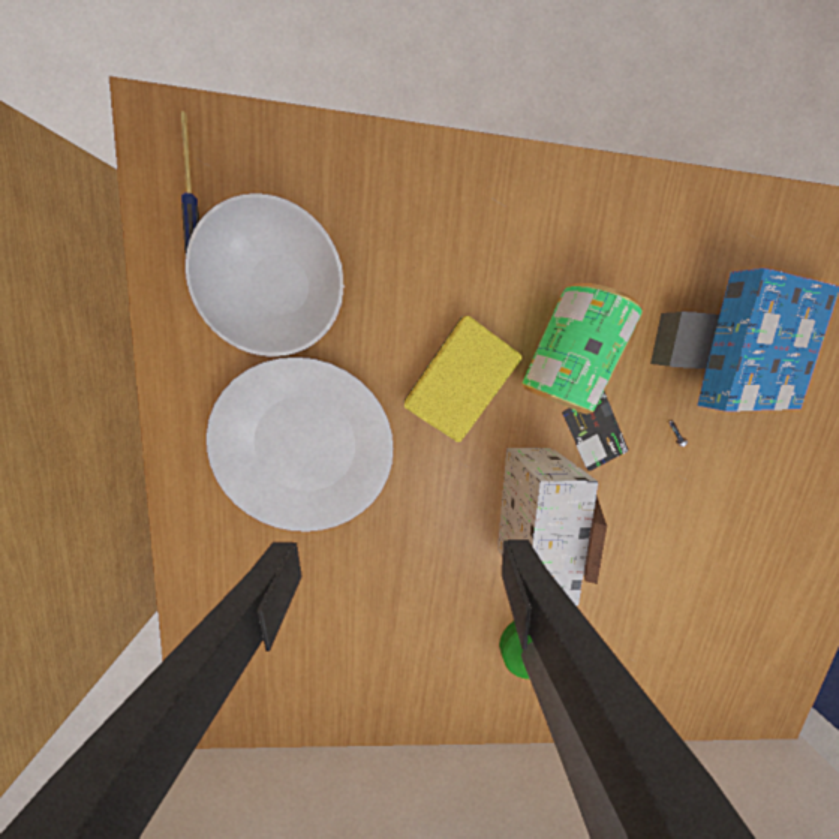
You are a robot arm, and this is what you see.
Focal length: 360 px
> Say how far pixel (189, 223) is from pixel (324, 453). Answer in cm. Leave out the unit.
25.0
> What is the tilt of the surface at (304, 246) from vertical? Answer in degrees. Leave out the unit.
59
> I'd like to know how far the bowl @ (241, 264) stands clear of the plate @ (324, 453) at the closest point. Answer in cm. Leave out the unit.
1.0
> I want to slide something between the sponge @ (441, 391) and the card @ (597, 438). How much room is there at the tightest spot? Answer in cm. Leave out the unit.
8.5
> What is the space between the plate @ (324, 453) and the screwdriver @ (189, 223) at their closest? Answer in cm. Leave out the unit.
11.2
